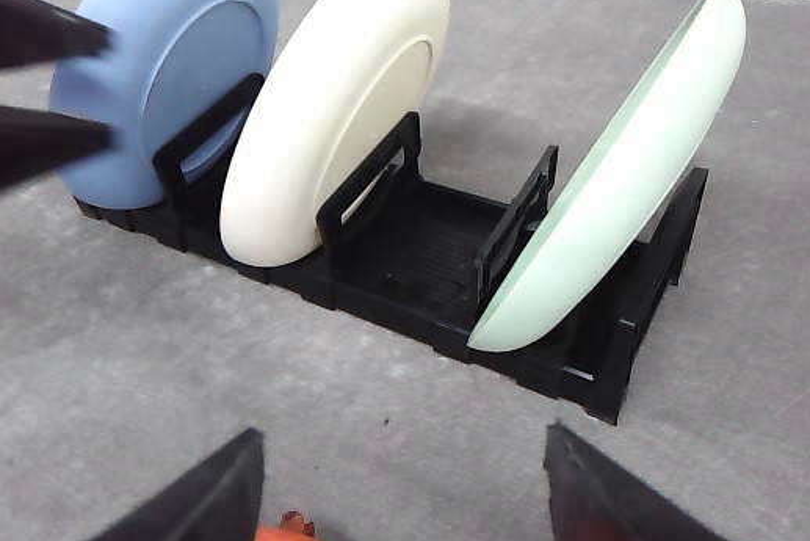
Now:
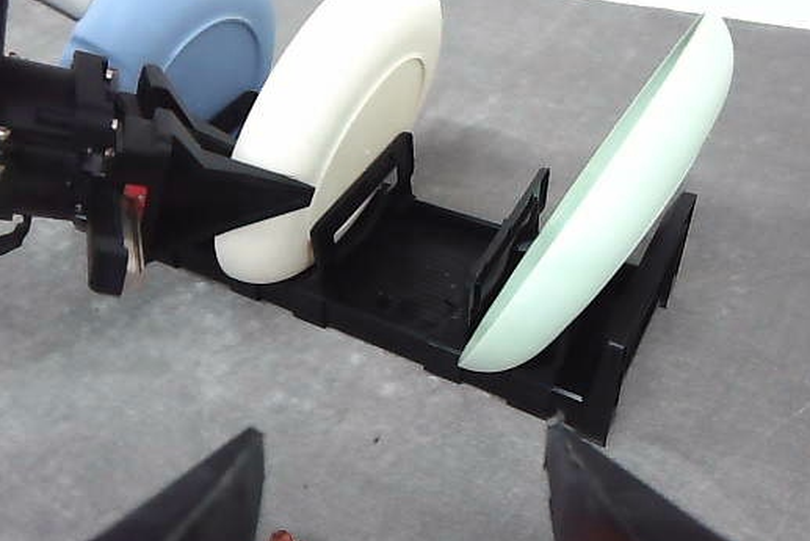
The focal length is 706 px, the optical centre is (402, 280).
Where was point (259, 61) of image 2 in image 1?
[263, 42]
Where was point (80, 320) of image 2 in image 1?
[90, 306]
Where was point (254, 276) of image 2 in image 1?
[262, 260]
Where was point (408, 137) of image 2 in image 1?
[414, 116]
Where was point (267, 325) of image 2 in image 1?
[275, 308]
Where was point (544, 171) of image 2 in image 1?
[552, 149]
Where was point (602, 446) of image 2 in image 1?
[613, 425]
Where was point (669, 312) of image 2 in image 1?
[681, 290]
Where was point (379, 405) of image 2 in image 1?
[389, 386]
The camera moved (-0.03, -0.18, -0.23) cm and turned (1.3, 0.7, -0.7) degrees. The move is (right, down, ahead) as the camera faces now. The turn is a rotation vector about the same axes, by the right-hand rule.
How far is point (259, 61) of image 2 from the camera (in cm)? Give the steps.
In image 1: (263, 42)
Lens distortion: small
Without the rotation = (263, 42) rotated by (-1.3, -0.7, 0.7) degrees = (258, 57)
Parallax in y = 57 - 61 = -4 px, too small to triangulate
Estimated depth ≈ 48.8 cm
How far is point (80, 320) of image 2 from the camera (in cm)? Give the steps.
In image 1: (90, 306)
Lens distortion: small
Without the rotation = (90, 306) rotated by (-1.3, -0.7, 0.7) degrees = (79, 318)
Parallax in y = 318 - 320 = -2 px, too small to triangulate
Estimated depth ≈ 45.6 cm
